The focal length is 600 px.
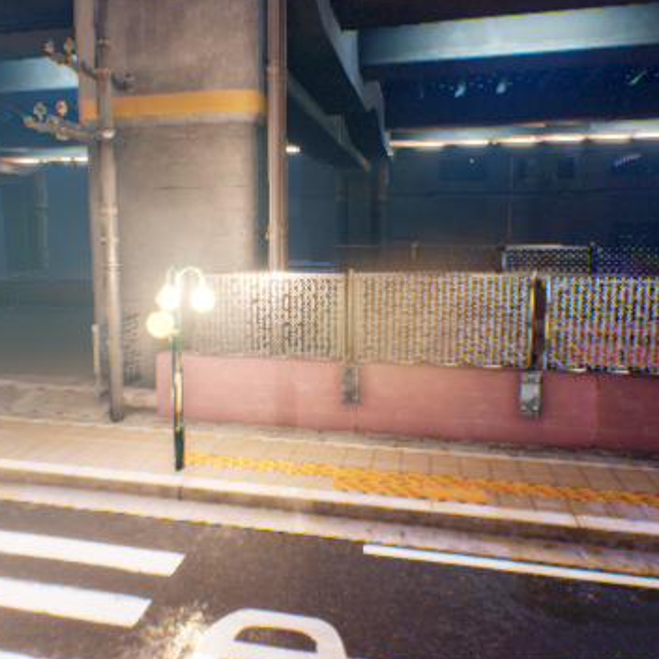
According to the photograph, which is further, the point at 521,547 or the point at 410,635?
the point at 521,547

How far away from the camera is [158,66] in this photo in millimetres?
9538

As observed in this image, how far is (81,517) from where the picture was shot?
20.7 feet

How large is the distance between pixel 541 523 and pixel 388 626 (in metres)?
2.15

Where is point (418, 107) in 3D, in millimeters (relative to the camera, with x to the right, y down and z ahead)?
(4115, -10656, 28752)

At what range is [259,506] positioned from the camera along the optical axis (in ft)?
21.7

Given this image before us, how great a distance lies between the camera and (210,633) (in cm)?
460

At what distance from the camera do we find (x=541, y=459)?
307 inches

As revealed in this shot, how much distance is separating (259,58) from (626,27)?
494 inches

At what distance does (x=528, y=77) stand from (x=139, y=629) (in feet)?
91.5

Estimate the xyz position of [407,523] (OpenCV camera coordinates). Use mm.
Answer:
(767, 1987, 6384)

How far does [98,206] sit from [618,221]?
4661cm

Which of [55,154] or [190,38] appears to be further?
[55,154]

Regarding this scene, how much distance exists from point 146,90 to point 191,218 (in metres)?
2.24

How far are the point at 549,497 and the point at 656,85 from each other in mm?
26712

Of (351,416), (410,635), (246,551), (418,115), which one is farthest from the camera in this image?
(418,115)

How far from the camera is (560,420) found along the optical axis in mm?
8079

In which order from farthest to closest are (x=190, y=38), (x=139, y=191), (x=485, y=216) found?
(x=485, y=216) > (x=139, y=191) > (x=190, y=38)

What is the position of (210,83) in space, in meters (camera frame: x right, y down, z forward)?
(-1.96, -4.02, 9.46)

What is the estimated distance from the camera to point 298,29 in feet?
40.3

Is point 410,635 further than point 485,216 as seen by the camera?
No

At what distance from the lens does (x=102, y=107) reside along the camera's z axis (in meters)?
8.01

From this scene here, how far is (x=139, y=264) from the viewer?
1021 cm
